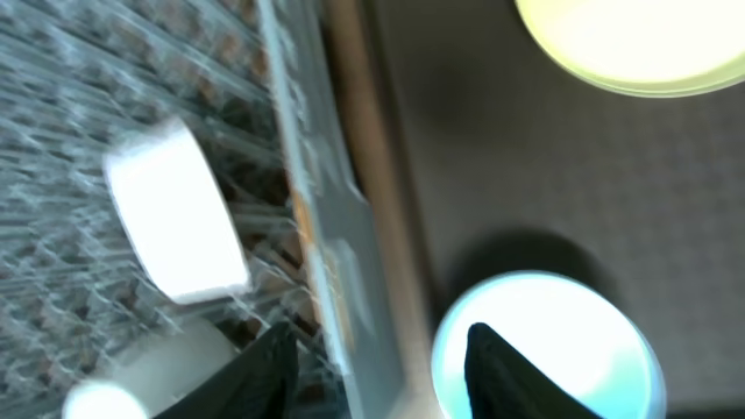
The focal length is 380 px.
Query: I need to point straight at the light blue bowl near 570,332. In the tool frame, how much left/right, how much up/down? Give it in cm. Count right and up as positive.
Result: (12.7, -10.6)
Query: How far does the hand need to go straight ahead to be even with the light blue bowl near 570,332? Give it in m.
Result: 0.113
